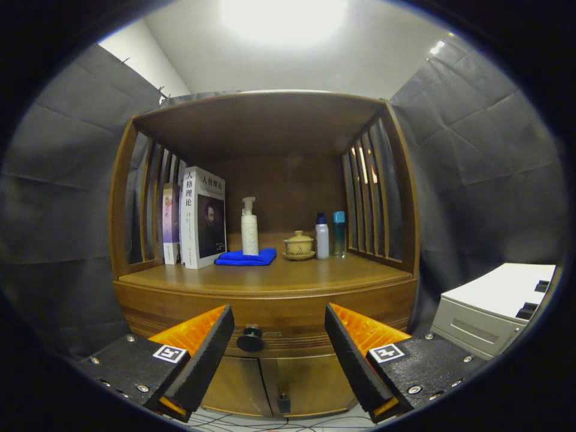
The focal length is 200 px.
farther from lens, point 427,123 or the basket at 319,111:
Not found.
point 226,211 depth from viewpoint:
62.7 cm.
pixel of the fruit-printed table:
Not in this picture.
